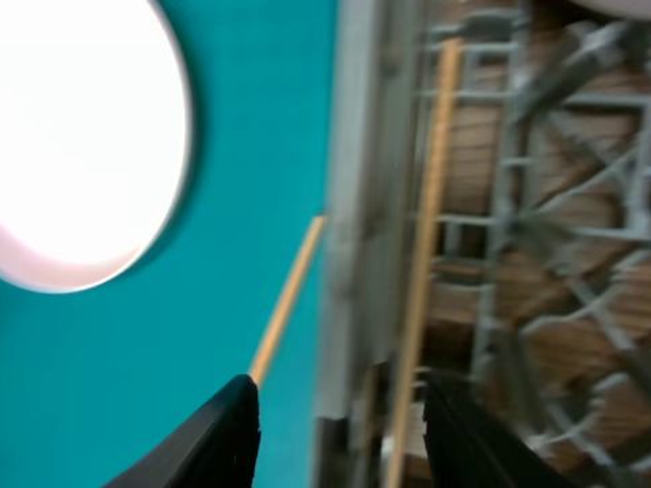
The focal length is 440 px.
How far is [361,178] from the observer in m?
0.115

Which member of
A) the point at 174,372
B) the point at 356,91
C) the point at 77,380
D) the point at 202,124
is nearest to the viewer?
the point at 356,91

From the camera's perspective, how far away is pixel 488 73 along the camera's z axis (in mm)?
184

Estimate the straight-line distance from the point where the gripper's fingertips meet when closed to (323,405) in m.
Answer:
0.034

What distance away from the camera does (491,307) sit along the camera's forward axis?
204 mm

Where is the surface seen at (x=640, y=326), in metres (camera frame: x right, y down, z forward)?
(0.138, 0.036, 0.186)

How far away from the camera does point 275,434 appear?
0.246 m

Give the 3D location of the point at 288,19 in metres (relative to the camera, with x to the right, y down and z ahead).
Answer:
(-0.018, -0.110, 0.215)

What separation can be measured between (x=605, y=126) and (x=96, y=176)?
26.0cm

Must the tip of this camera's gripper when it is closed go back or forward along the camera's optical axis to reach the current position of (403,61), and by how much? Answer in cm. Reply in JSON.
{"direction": "forward", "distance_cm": 5.3}

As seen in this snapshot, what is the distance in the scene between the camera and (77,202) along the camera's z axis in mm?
263

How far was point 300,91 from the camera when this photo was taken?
21.7 centimetres

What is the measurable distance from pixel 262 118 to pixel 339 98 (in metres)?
0.120

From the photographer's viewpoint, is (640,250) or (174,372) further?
(174,372)

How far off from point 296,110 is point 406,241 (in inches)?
3.54

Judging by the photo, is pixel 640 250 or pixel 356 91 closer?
pixel 356 91

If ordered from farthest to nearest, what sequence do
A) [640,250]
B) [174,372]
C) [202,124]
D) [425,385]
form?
1. [174,372]
2. [202,124]
3. [425,385]
4. [640,250]

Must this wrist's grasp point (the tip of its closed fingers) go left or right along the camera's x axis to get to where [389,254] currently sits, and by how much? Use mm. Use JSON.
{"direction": "right", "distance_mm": 20}

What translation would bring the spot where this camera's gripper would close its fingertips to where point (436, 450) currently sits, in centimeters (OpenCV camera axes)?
(1.9, 0.7, -0.8)

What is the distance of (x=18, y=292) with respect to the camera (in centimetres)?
29.2

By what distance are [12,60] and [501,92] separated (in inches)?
10.75

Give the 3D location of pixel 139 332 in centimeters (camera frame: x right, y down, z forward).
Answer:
(-11.1, 5.3, 26.6)

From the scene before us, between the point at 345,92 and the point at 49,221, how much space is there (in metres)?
0.235

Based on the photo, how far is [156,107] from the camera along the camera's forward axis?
24.0 centimetres

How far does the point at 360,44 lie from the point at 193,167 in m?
0.153

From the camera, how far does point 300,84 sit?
0.217m

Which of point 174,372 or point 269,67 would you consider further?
point 174,372
